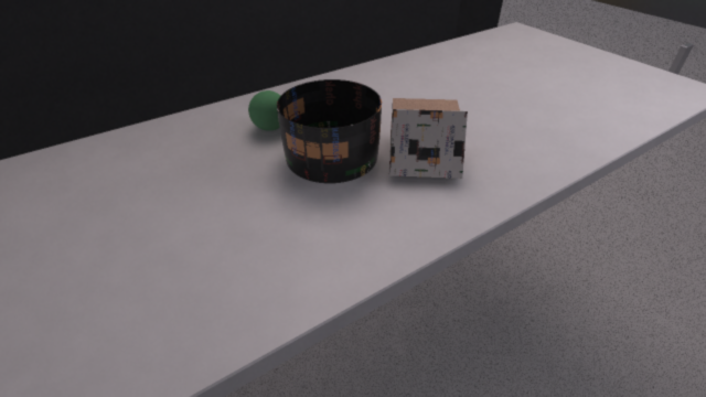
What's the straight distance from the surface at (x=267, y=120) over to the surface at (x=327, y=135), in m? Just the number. 0.173
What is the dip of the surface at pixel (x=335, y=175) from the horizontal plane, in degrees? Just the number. 86
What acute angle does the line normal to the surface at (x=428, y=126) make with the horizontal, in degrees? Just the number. 31
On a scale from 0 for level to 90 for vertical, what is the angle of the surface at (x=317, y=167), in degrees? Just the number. 87
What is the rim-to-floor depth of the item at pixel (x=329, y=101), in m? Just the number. 0.090
